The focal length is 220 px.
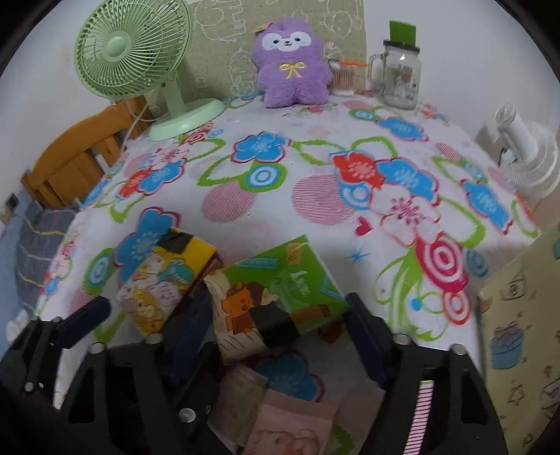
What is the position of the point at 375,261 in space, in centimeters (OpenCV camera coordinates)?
(6.8, 1.5, 13.9)

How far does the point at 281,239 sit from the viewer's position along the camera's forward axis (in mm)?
161

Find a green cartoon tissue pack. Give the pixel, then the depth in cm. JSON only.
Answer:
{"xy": [277, 294], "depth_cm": 11.2}

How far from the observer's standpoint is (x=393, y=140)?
0.233 metres

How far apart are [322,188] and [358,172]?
46mm

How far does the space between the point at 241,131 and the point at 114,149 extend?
498 millimetres

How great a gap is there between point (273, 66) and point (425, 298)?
395 mm

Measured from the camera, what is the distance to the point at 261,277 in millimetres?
120

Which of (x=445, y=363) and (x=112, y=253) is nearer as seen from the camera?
(x=445, y=363)

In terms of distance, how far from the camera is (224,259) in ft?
0.513

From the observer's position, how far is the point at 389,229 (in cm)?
15.4

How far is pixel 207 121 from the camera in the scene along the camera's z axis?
0.342 meters

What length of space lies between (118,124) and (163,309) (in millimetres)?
596

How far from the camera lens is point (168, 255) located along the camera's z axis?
0.135 meters

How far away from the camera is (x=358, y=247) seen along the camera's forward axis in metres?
0.147

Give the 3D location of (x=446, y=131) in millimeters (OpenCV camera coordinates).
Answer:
(295, -191, 255)

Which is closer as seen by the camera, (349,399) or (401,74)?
(349,399)
